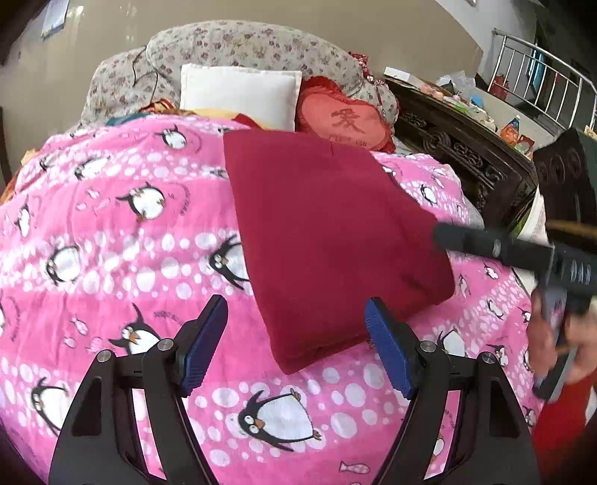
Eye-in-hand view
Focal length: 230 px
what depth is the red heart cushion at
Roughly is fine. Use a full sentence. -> The range from the camera to the red heart cushion is 0.71 metres.
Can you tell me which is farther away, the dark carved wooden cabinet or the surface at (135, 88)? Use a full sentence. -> Of the dark carved wooden cabinet and the surface at (135, 88), the camera is farther from the dark carved wooden cabinet.
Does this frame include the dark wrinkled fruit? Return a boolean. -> false
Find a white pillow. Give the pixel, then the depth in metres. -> (239, 93), 0.56 metres
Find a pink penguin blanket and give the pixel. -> (123, 261)
